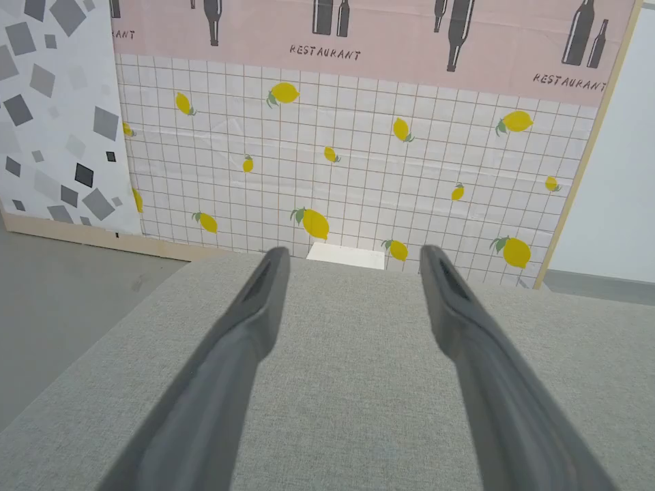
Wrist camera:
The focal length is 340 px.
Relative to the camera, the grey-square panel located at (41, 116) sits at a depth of 98.7 cm.
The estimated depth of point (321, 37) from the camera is 78.5 cm.
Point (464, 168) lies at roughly 86.6 cm from the camera.
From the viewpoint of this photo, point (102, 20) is 83.8 cm away.
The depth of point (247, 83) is 85.8 cm.
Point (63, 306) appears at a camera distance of 95.1 cm.
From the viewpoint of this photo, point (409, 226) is 96.1 cm away.
